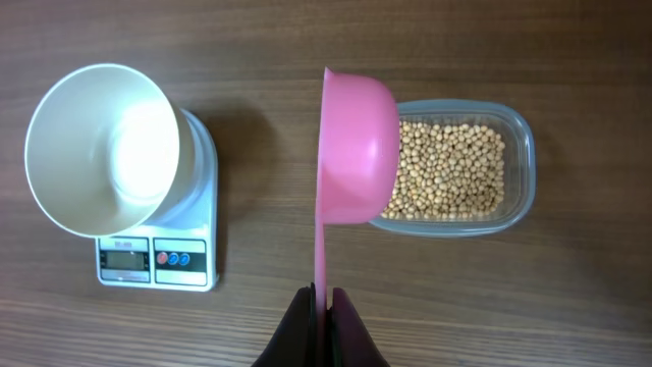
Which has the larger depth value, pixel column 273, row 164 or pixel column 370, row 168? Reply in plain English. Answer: Pixel column 273, row 164 is deeper.
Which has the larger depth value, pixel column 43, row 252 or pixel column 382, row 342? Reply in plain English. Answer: Pixel column 43, row 252 is deeper.
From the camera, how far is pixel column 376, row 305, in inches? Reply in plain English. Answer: Somewhere near 14.4 inches.
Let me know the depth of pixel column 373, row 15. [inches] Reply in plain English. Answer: 15.2 inches or so.
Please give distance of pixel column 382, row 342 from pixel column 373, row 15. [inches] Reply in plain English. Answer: 14.7 inches or so.
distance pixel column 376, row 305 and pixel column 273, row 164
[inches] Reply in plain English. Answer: Somewhere around 7.8 inches.
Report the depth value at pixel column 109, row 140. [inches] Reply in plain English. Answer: The camera is 15.1 inches from pixel column 109, row 140.
